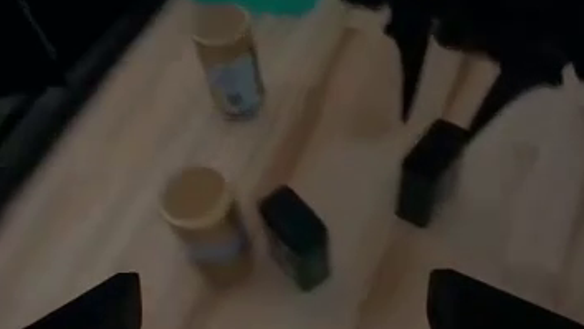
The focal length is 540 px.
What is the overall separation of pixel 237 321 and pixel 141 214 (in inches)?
6.14

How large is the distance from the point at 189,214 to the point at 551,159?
0.34 m

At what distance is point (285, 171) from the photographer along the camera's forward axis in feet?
1.78

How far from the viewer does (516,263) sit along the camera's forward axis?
1.522ft

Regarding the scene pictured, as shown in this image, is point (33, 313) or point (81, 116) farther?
point (81, 116)

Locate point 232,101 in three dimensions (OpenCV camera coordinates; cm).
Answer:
(-6.3, -6.5, 56.0)

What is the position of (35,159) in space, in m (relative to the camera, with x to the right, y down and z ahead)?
(-0.291, -0.006, 0.583)

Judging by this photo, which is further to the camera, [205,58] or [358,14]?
[358,14]

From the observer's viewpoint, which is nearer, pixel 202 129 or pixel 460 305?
pixel 460 305

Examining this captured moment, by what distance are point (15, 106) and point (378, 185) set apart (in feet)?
5.85

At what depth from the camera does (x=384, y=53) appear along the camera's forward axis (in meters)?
0.62

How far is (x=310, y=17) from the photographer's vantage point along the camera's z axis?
0.67m

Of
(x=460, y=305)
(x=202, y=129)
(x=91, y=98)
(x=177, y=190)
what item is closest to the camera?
(x=460, y=305)

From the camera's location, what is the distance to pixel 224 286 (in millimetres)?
473

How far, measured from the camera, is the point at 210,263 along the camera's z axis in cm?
43.5

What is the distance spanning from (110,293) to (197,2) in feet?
2.23

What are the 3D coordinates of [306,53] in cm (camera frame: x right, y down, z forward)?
(1.5, -12.8, 63.8)

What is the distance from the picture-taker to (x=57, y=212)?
54.2cm

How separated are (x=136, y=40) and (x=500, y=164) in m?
0.46

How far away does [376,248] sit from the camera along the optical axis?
1.590ft

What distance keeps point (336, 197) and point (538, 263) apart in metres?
0.18

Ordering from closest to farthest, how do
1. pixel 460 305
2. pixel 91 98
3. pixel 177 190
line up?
pixel 460 305 < pixel 177 190 < pixel 91 98

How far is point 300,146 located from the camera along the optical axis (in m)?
0.56
